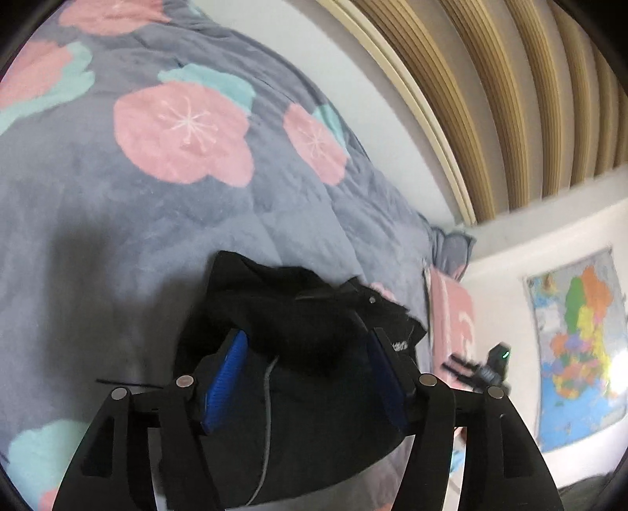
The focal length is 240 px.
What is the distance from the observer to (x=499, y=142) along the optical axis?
541 mm

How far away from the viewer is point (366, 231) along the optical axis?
22.62 inches

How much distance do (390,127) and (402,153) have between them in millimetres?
115

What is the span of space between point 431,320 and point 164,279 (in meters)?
0.84

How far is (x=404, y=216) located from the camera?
793 millimetres

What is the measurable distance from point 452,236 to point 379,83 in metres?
0.74

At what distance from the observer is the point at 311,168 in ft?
1.49

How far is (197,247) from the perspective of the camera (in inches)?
9.52

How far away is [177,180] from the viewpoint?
0.764ft

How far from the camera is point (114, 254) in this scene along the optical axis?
0.17 metres

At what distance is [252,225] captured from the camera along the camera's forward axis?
0.31 m

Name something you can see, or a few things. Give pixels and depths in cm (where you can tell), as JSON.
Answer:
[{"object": "black garment", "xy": [298, 338]}, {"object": "coloured map", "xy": [581, 346]}, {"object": "grey flowered blanket", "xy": [118, 219], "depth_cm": 17.4}]

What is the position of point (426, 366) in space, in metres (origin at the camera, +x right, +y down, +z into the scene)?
(0.389, 0.335, 0.697)

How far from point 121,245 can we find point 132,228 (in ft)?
0.07

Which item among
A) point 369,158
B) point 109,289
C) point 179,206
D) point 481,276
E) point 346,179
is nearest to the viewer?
point 109,289

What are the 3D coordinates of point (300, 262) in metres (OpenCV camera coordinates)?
(-0.016, -0.006, 0.370)

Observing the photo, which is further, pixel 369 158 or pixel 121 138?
pixel 369 158

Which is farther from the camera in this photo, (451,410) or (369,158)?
(369,158)
